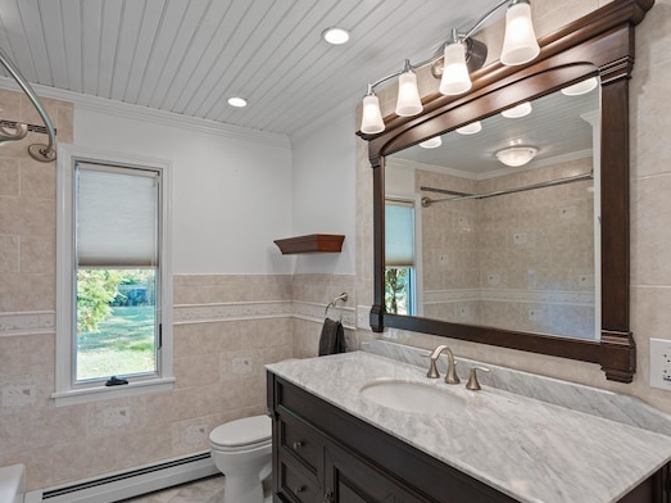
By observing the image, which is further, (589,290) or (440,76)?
(440,76)

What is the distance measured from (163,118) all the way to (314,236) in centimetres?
130

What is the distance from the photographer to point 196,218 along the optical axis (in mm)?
2804

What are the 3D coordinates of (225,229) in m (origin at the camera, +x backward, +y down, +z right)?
(-2.91, -0.16, -0.80)

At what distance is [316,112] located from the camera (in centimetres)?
267

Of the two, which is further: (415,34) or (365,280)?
(365,280)

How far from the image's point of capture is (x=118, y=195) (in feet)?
8.48

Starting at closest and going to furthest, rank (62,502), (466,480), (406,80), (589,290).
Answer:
(466,480) → (589,290) → (406,80) → (62,502)

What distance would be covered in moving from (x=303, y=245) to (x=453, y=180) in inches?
44.7

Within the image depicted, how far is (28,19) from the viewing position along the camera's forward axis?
1689 mm

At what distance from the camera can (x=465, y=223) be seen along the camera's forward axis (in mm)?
1764

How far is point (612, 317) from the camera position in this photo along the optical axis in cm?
120

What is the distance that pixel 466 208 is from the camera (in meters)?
1.76

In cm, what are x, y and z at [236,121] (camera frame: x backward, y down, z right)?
(-286, -92, -70)

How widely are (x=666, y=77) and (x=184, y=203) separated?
2.57 meters

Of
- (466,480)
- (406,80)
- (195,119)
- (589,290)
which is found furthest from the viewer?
(195,119)

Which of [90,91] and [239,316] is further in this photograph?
[239,316]

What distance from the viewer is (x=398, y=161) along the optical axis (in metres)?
2.10

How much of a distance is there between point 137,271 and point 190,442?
1.19 metres

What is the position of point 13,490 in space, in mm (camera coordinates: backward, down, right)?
(-1769, 1052, -1413)

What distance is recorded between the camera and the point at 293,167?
10.5ft

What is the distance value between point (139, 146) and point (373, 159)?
1.54 metres

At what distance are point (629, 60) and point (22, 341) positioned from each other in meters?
3.00
